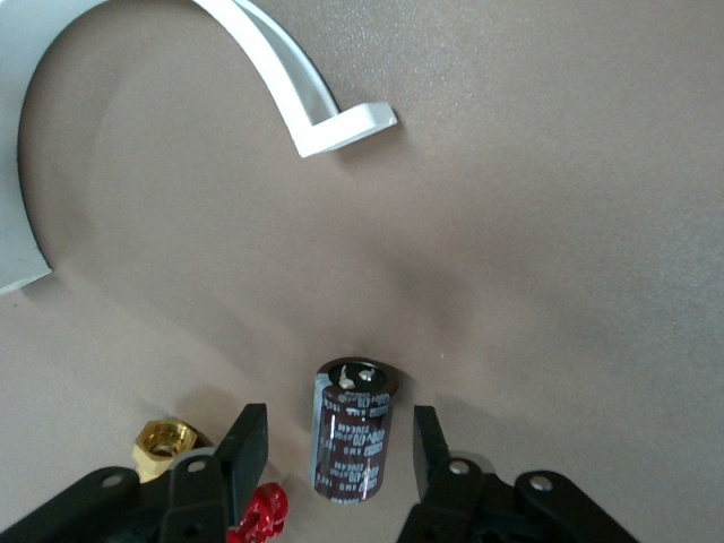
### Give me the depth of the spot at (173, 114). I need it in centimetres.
16.5

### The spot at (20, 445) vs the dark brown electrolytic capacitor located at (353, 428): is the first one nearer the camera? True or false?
False

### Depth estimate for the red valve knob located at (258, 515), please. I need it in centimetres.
17.7

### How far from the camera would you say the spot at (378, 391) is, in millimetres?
154

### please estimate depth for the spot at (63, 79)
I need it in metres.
0.173

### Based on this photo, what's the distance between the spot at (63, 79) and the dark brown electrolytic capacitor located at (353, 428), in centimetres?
17.6

